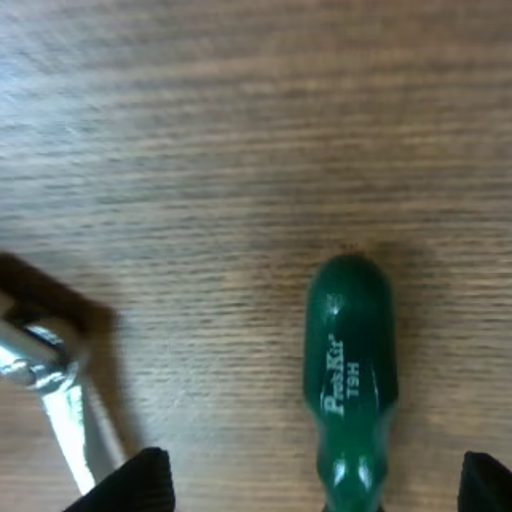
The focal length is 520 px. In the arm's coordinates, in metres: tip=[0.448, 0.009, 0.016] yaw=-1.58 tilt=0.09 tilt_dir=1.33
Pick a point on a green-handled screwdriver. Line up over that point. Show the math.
Green-handled screwdriver: pixel (350, 377)
Where the gripper would land: (319, 442)
Error right in the picture ≈ 0.006 m
Error up in the picture ≈ 0.017 m
Picture right, in the arm's axes = (cos(yaw), sin(yaw)) = (cos(-1.58), sin(-1.58)) = (-0.009, -1.000)
Picture up, in the arm's axes = (-sin(yaw), cos(yaw)) = (1.000, -0.009)
Move = error right × picture right + error up × picture up = 0.006 × (-0.009, -1.000) + 0.017 × (1.000, -0.009) = (0.017, -0.006) m
New position = tip + move = (0.448, 0.009) + (0.017, -0.006) = (0.465, 0.003) m
Distance to move = √(0.017² + (-0.006)²) = 0.018 m
Already lined up (within 0.02 m)? 0.018 < 0.02, so yes
